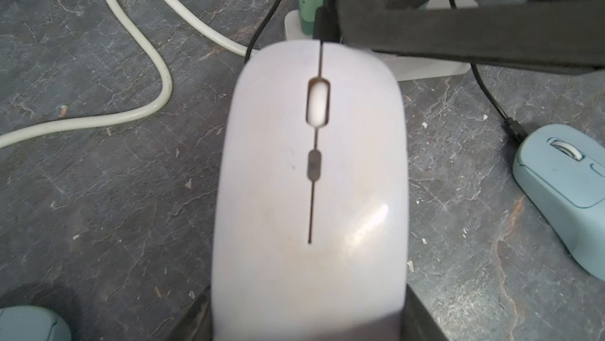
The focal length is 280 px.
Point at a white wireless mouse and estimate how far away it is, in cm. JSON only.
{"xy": [310, 238], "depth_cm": 7.7}
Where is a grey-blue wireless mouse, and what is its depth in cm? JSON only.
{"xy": [596, 205], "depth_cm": 17.6}
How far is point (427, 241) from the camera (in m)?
0.193
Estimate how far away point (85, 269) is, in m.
0.176
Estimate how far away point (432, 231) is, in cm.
19.6
